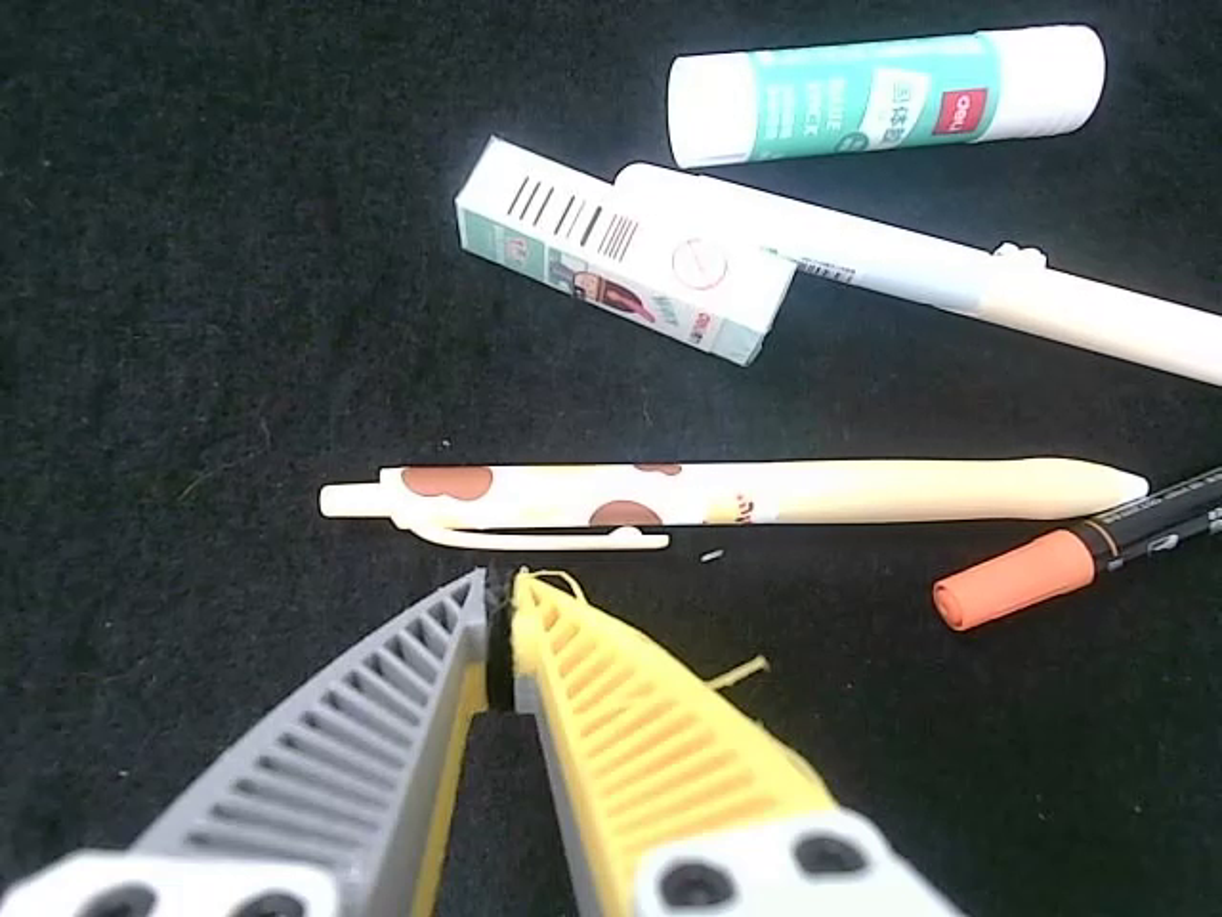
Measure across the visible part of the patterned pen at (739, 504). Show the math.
True size ~ 15.1 cm
Endpoints: (319, 511), (1142, 498)
Size in the image = sqrt((1142 - 319)**2 + (511 - 498)**2) = 823 px
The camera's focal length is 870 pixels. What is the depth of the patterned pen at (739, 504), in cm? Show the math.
Depth = focal length * true size / size in the image = 870 * 15.1 / 823 = 16.0 cm
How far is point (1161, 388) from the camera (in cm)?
17.0
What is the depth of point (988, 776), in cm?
15.1
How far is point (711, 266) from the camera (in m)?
0.161
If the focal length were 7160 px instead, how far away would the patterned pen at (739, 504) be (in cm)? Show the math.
Depth = focal length * true size / size in the image = 7160 * 15.1 / 823 = 131.4 cm
